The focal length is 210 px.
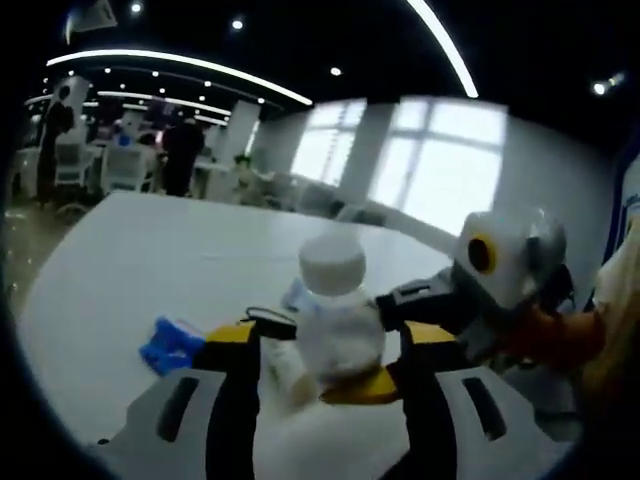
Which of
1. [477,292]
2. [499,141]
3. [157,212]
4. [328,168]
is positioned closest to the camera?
[477,292]

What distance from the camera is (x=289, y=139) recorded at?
4852mm

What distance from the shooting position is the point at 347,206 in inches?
63.24

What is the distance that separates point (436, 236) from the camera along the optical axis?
2.257 m

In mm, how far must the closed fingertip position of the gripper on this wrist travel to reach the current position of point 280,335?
170

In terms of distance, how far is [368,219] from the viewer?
2.802 metres

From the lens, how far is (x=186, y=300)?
303 mm

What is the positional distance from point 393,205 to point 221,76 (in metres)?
4.652

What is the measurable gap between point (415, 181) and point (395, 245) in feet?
4.957

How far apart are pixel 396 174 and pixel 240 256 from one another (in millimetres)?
2618

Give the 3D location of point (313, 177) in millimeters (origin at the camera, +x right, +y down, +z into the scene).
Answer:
(-284, -1106, 4027)

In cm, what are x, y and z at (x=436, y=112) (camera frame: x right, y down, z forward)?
(144.3, -162.3, 222.1)

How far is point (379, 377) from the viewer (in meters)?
0.104

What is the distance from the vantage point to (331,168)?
3.684 m

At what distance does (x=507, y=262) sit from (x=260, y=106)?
6233 mm

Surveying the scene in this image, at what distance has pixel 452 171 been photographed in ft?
6.949

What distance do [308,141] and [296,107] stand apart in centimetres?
141.4

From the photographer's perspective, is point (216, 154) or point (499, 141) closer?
point (499, 141)

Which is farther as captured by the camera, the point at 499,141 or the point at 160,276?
the point at 499,141

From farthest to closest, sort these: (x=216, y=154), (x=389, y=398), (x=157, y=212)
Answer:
(x=216, y=154) → (x=157, y=212) → (x=389, y=398)

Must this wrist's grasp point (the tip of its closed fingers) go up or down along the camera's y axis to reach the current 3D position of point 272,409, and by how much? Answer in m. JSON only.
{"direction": "down", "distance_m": 0.158}

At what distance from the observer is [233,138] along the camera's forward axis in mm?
4725

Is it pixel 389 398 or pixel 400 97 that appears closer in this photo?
pixel 389 398

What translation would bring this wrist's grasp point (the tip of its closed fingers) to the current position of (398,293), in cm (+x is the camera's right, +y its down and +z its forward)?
(6.3, 0.0, 4.5)

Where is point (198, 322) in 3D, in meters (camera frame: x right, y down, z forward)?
(-0.206, 0.140, 0.271)

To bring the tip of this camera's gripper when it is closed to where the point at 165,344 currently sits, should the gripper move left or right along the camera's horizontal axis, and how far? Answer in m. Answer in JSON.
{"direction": "left", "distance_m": 0.204}

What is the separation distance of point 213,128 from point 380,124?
171.63 inches
